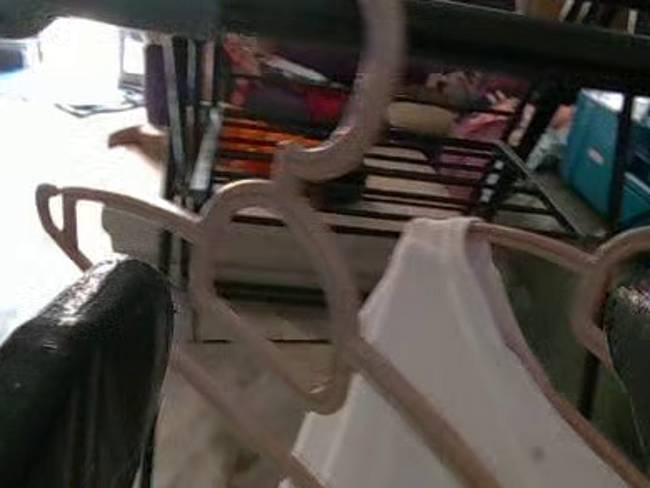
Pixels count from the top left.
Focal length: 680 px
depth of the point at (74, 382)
0.069 meters.
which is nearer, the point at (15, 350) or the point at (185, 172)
The point at (15, 350).
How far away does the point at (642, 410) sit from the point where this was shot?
0.089 meters.
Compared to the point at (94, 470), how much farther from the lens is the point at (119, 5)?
0.119 meters.
